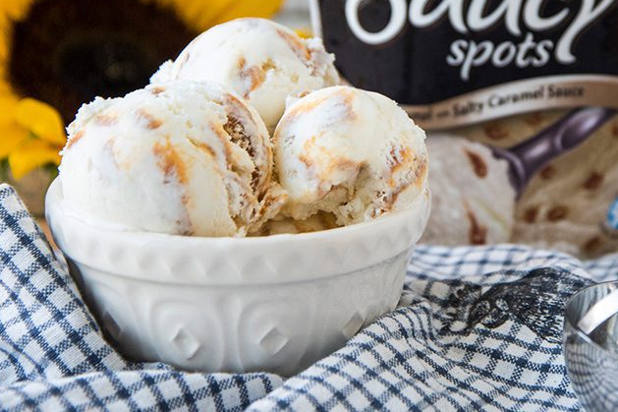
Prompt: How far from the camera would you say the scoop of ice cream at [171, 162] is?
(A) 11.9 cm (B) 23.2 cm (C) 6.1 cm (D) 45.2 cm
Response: (D)

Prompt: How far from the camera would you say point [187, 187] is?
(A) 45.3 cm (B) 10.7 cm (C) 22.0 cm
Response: (A)

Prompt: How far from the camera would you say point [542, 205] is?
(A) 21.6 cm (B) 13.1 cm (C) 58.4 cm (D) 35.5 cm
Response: (C)

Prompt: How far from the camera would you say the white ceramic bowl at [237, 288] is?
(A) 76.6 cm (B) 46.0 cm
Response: (B)

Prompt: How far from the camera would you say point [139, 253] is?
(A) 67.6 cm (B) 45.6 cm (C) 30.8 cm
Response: (B)

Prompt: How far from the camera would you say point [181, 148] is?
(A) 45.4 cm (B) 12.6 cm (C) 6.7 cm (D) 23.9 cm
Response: (A)

